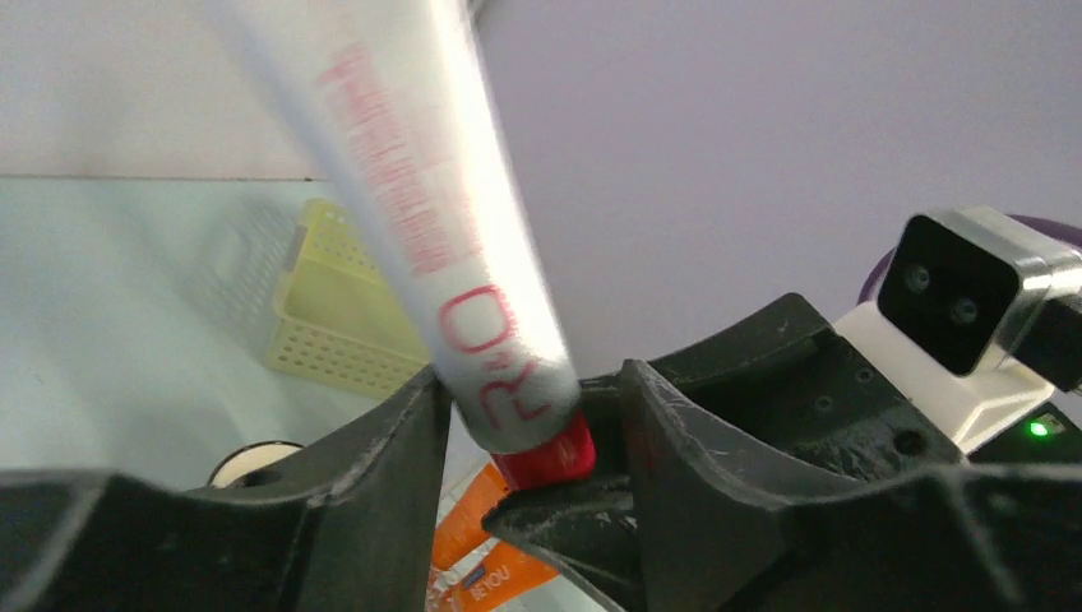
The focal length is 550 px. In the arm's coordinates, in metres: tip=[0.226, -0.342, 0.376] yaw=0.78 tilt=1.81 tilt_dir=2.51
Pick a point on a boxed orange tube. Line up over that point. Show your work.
Boxed orange tube: at (459, 534)
Going straight down, the gripper lands: below the image
Error right in the image ≈ 0.095 m
Error up in the image ≈ 0.133 m
Image right, in the arm's axes = (cos(yaw), sin(yaw)) = (cos(0.78), sin(0.78)) = (0.711, 0.703)
Image up, in the arm's axes = (-sin(yaw), cos(yaw)) = (-0.703, 0.711)
Move = error right · image right + error up · image up = 0.095 · (0.711, 0.703) + 0.133 · (-0.703, 0.711) = (-0.026, 0.161) m
New position = tip + move = (0.226, -0.342) + (-0.026, 0.161) = (0.200, -0.181) m
Distance to move = √((-0.026)² + 0.161²) = 0.163 m
Lined up before moving (within 0.02 m)? 0.163 ≥ 0.02, so no
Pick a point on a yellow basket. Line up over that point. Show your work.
Yellow basket: at (347, 343)
Going straight down, the gripper lands: below the image
Error right in the image ≈ -0.036 m
Error up in the image ≈ 0.302 m
Image right, in the arm's axes = (cos(yaw), sin(yaw)) = (cos(0.78), sin(0.78)) = (0.711, 0.703)
Image up, in the arm's axes = (-sin(yaw), cos(yaw)) = (-0.703, 0.711)
Move = error right · image right + error up · image up = -0.036 · (0.711, 0.703) + 0.302 · (-0.703, 0.711) = (-0.238, 0.189) m
New position = tip + move = (0.226, -0.342) + (-0.238, 0.189) = (-0.012, -0.153) m
Distance to move = √((-0.238)² + 0.189²) = 0.304 m
Lined up before moving (within 0.02 m)? 0.304 ≥ 0.02, so no
